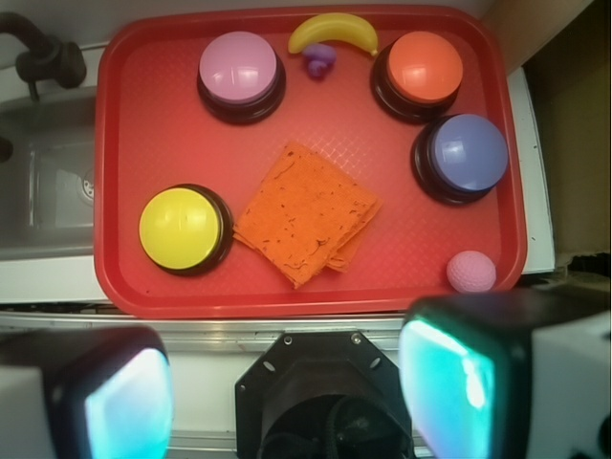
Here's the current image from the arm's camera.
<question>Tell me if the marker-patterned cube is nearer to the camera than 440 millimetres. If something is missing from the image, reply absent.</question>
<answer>absent</answer>
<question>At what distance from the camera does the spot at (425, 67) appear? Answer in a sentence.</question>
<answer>The camera is separated from the spot at (425, 67) by 293 millimetres.</answer>
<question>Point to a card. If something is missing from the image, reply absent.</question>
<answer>absent</answer>
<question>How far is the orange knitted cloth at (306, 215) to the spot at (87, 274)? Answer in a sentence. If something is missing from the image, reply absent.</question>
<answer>The actual distance between the orange knitted cloth at (306, 215) and the spot at (87, 274) is close to 240 millimetres.</answer>
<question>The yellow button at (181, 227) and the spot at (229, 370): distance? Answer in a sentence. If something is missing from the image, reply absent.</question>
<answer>Taking depth into account, the yellow button at (181, 227) and the spot at (229, 370) are 152 millimetres apart.</answer>
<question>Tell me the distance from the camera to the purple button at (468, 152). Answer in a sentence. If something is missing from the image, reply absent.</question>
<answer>The distance from the camera to the purple button at (468, 152) is 294 millimetres.</answer>
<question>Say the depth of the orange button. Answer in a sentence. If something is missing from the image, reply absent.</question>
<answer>The orange button has a depth from the camera of 293 millimetres.</answer>
